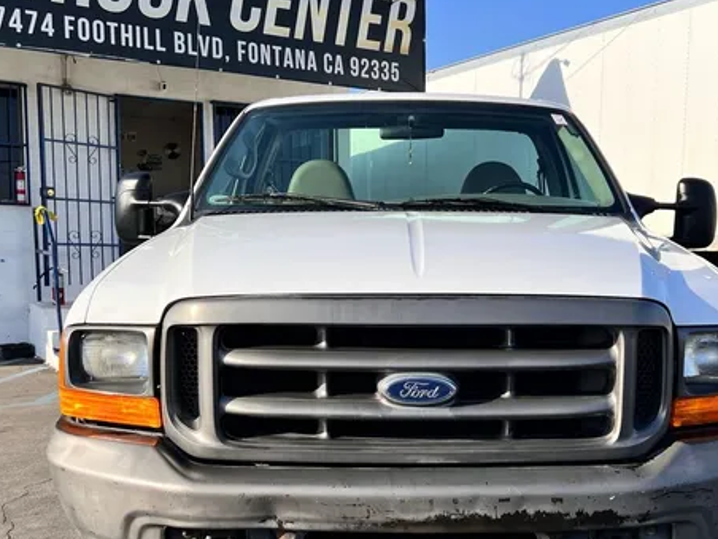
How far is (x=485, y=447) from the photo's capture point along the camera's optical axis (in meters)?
2.16

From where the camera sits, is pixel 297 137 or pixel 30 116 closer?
pixel 297 137

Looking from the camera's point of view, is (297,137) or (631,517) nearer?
(631,517)

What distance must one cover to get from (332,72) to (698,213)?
808cm

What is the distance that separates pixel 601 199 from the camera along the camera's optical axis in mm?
3474

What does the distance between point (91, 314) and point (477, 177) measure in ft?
6.28

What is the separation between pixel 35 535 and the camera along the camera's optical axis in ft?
12.3

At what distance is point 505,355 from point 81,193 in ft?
30.7

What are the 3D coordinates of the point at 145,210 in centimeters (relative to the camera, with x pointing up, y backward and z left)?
(27, -386, 101)

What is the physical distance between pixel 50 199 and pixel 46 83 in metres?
1.42

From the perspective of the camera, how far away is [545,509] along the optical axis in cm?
203

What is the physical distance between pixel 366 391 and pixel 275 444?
293 millimetres

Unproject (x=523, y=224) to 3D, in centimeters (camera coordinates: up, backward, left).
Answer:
(16, -286, -60)

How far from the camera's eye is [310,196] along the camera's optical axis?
3.38 metres

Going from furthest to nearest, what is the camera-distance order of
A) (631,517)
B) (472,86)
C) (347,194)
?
(472,86)
(347,194)
(631,517)

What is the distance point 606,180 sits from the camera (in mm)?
3581

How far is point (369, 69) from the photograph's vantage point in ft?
37.2

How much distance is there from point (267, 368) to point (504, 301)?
26.8 inches

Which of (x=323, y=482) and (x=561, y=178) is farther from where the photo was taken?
(x=561, y=178)

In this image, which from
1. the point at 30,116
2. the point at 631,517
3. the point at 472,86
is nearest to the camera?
the point at 631,517

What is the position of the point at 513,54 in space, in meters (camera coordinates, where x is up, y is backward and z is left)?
(2.99, -11.24, -2.18)

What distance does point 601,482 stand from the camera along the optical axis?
2064 mm

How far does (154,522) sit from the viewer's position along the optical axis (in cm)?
214
